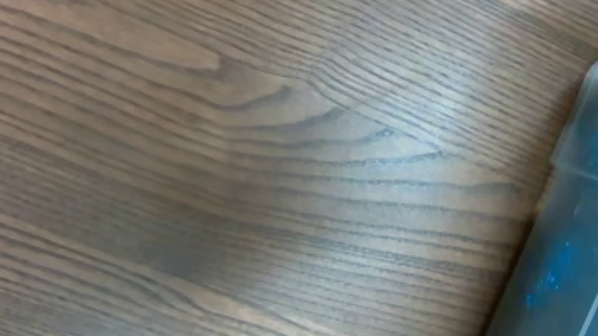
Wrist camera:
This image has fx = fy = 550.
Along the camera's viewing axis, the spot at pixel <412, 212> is 310mm out.
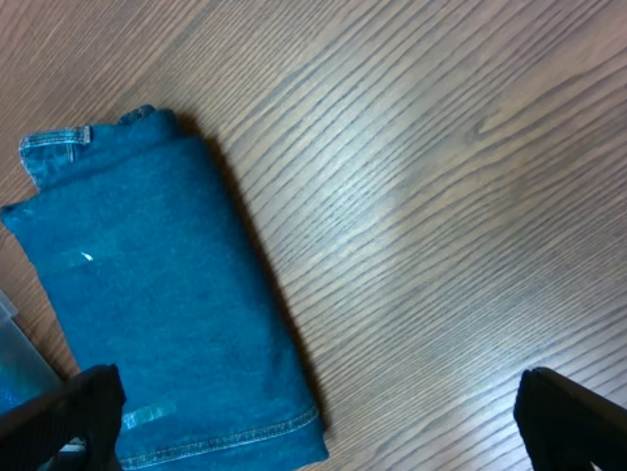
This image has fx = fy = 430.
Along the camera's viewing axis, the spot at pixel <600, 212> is 292mm out.
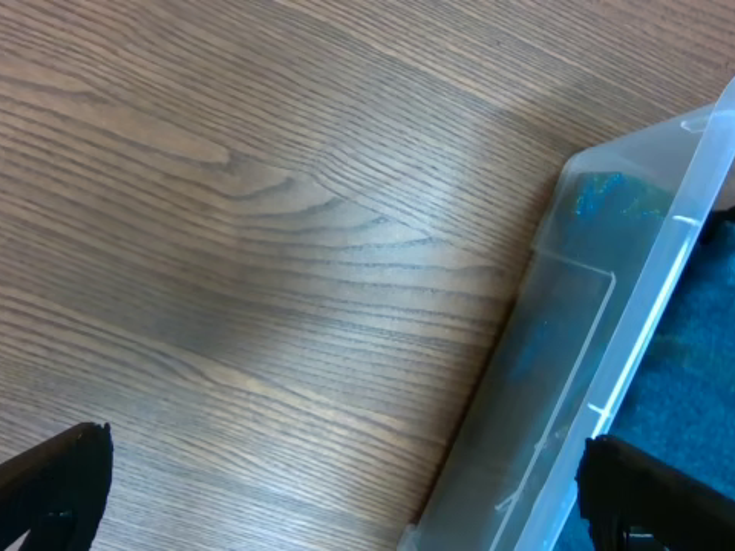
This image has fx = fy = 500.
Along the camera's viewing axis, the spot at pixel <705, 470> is 218mm out.
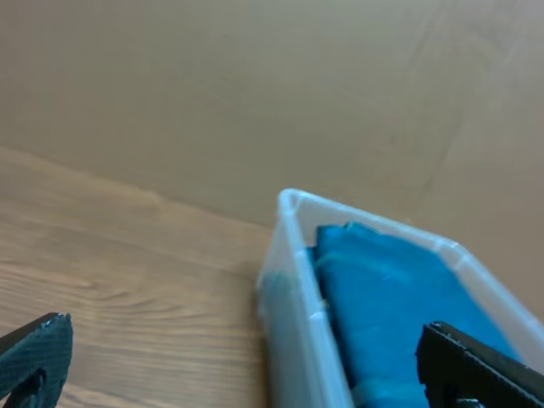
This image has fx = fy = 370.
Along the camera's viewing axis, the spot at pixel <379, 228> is 502mm out.
